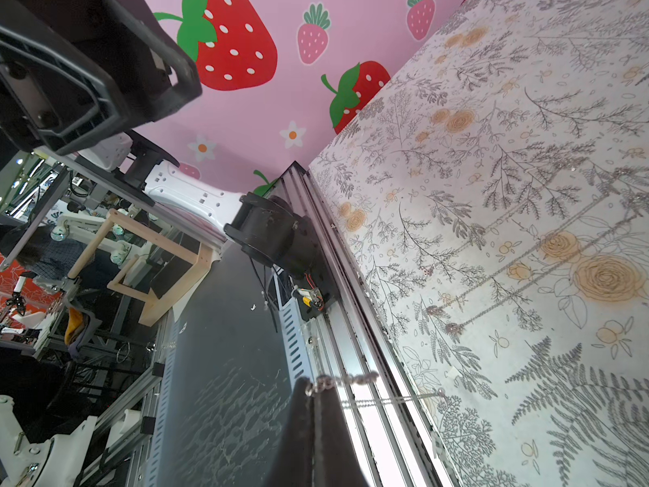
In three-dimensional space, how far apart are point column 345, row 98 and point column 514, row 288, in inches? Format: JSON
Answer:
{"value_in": 21.1}
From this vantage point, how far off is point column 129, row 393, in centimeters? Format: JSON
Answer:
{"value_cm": 66.0}
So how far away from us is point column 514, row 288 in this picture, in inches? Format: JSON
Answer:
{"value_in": 10.6}
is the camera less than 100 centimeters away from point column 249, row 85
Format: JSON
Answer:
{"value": true}
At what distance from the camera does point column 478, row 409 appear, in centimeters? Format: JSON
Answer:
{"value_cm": 24.6}
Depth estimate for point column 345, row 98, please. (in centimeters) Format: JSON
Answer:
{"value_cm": 64.3}
